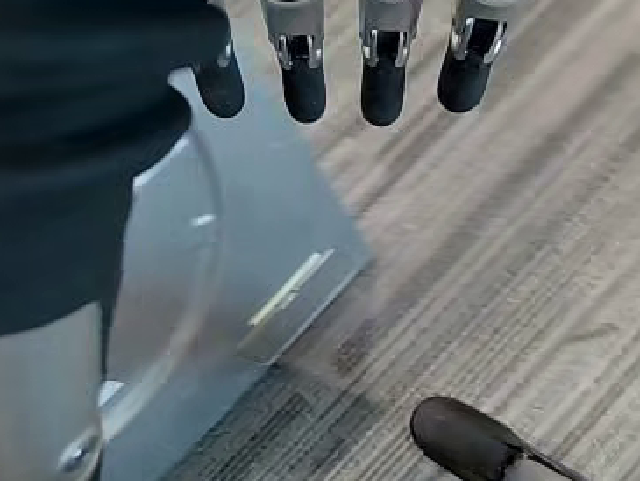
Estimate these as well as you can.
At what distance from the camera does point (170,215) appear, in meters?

~0.313 meters

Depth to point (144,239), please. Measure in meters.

~0.313 meters

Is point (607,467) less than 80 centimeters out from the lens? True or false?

True

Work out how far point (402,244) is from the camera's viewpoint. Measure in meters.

~0.646 meters

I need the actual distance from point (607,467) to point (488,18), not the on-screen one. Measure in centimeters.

~54.1 centimeters

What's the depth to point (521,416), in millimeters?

~561 millimeters

